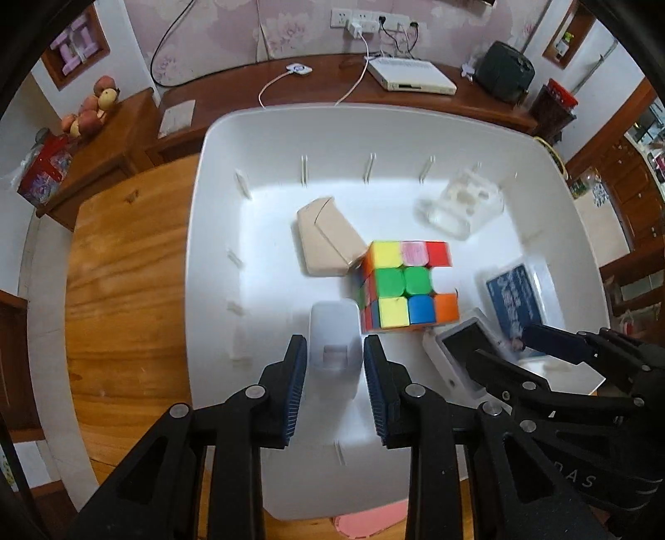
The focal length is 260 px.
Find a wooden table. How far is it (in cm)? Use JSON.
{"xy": [125, 291], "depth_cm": 18.2}
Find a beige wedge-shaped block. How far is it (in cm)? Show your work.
Location: (324, 241)
Edge pixels: (300, 208), (348, 273)
Span in the image = sqrt((348 - 300)^2 + (273 - 208)^2) = 81 px
Real span ≈ 6.1 cm
Depth = focal length * real span / span in the image = 260 * 6.1 / 81 = 19.6 cm
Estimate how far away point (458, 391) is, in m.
0.156
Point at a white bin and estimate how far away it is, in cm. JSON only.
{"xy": [333, 110], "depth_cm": 15.0}
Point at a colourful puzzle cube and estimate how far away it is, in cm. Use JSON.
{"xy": [410, 287], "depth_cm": 14.6}
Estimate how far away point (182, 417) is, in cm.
6.2
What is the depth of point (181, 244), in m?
0.199
